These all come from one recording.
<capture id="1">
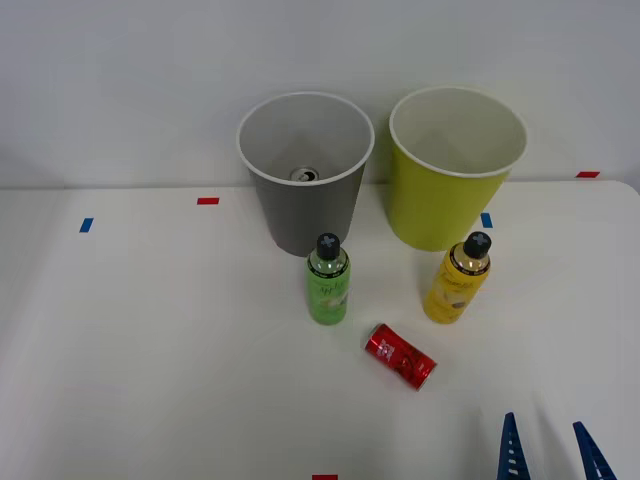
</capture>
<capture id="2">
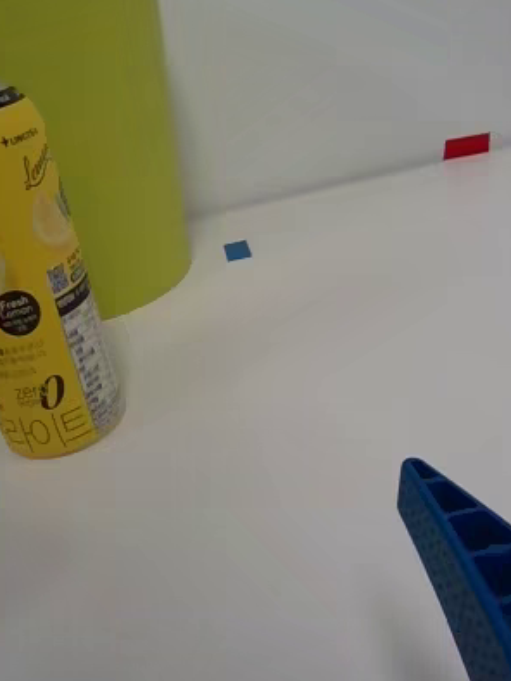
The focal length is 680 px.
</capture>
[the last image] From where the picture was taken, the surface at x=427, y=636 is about 8.6 inches away.
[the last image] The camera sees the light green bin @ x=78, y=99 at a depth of 15.1 inches.
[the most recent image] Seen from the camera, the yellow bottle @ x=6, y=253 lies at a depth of 10.7 inches.
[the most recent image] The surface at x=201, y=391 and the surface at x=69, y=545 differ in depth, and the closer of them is the surface at x=69, y=545.
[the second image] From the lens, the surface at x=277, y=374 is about 14.3 inches away.
